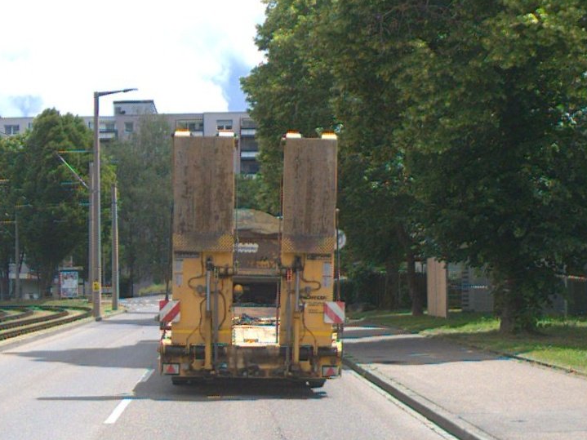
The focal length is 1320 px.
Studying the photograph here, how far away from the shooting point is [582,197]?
2977 cm

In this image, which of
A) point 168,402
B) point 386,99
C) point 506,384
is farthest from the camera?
point 386,99

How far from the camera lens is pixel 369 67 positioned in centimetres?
3317

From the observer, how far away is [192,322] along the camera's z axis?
696 inches

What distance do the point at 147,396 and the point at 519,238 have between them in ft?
48.1

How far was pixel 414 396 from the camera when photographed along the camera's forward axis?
17269 millimetres

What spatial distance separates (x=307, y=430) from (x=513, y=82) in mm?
17668

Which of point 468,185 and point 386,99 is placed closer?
point 468,185

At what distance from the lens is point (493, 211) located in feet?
98.2

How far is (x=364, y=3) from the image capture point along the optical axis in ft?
101

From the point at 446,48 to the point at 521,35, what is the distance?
3.83m

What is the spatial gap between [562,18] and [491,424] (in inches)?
549

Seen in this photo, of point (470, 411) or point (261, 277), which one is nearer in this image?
point (470, 411)

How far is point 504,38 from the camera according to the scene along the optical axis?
26574 millimetres

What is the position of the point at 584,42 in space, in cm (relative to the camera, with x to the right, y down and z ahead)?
(615, -356, 2820)

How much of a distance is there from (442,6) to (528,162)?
3.89 m

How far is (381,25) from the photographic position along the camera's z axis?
3054cm

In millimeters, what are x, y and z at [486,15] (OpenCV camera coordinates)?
(4254, -4307, 29502)

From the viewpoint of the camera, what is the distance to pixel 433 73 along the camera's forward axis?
28.7 metres

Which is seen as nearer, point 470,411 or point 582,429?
point 582,429

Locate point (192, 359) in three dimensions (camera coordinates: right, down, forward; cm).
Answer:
(-138, 181, 1784)

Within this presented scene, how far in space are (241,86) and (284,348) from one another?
126 feet

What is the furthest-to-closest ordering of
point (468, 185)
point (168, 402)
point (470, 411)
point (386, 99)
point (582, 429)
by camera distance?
1. point (386, 99)
2. point (468, 185)
3. point (168, 402)
4. point (470, 411)
5. point (582, 429)
